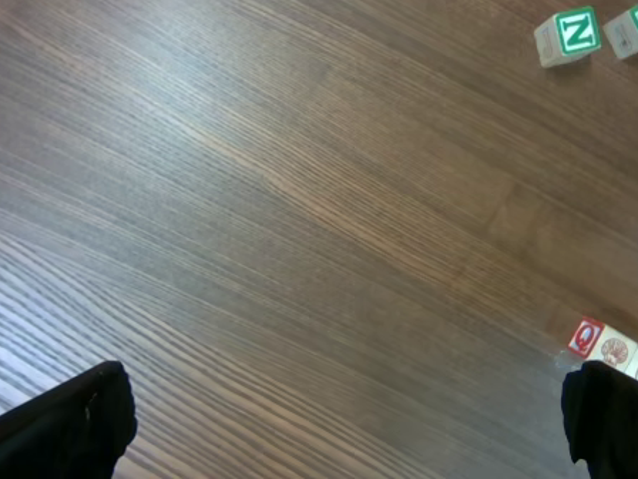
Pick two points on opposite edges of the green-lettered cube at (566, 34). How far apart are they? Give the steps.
Physical size ≈ 3.3 cm
Opposite edges: (562, 14), (573, 61)
Apparent size = sqrt((573 - 562)^2 + (61 - 14)^2) = 48 px
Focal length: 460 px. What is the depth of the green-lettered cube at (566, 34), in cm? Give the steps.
Distance from the camera = focal length * physical size / apparent size = 460 * 3.3 / 48 = 31.6 cm
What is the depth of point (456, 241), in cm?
34.9
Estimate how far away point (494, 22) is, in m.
0.347
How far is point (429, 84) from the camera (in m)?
0.344
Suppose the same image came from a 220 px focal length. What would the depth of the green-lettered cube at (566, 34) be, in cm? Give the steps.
Distance from the camera = focal length * physical size / apparent size = 220 * 3.3 / 48 = 15.1 cm
